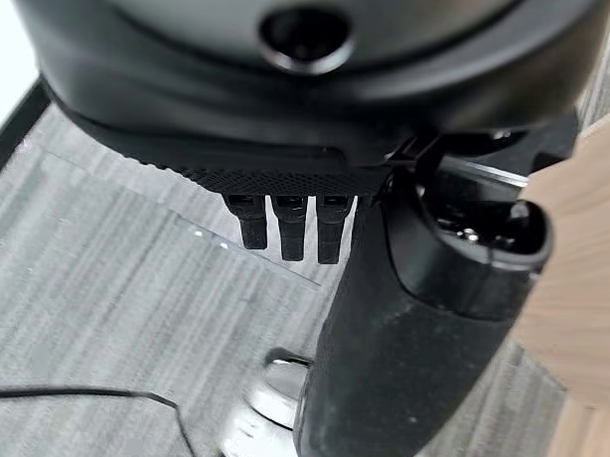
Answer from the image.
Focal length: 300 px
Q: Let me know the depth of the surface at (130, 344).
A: 53.3 centimetres
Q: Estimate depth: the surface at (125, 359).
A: 52.8 centimetres
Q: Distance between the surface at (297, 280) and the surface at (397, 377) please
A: 52.6 centimetres
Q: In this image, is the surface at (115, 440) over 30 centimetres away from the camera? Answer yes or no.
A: yes
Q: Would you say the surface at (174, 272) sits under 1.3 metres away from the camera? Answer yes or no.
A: yes
